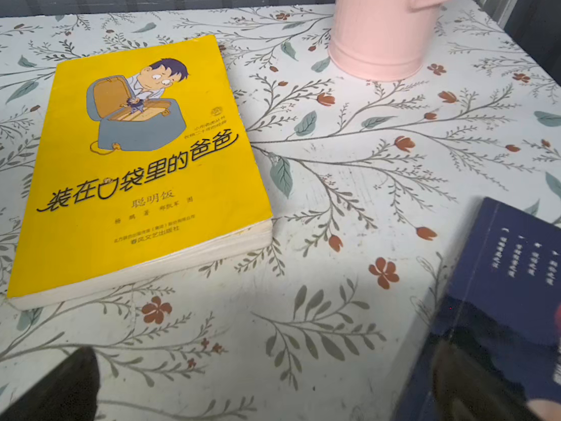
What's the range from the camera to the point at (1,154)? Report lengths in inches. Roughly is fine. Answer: About 10 in from the camera.
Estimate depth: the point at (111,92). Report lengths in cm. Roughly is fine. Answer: Roughly 26 cm from the viewpoint.
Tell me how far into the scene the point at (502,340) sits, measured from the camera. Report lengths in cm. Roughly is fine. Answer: Roughly 17 cm.
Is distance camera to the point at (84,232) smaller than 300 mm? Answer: Yes
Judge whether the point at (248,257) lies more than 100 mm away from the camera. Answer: Yes
